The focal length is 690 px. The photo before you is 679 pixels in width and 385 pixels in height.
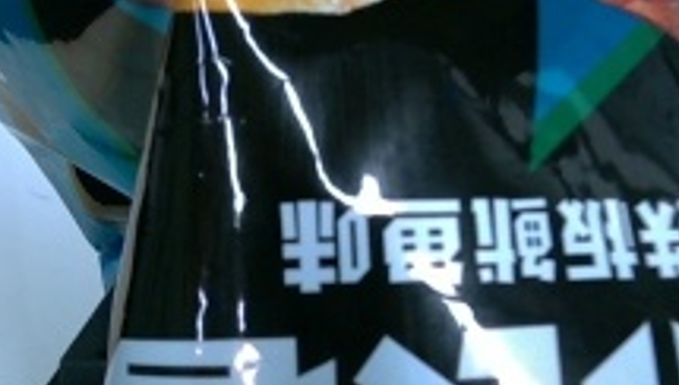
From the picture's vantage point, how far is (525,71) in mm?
62

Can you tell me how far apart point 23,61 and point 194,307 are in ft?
0.13

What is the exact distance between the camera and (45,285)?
9.13 inches

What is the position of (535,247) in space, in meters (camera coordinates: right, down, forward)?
(0.017, 0.005, 0.060)

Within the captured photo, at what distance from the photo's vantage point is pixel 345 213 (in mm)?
58

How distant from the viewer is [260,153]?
0.06m

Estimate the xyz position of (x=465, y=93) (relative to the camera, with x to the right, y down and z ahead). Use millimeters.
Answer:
(11, -9, 61)

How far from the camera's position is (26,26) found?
0.236 ft

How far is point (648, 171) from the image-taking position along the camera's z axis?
0.205ft

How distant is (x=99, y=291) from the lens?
0.775 ft

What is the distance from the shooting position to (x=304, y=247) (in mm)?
58

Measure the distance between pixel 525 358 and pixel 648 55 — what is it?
1.18 inches

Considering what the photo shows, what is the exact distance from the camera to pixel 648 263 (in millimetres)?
61

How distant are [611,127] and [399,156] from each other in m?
0.02

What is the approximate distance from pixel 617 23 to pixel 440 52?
17mm

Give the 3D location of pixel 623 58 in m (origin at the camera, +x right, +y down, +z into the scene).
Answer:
(0.026, -0.012, 0.064)
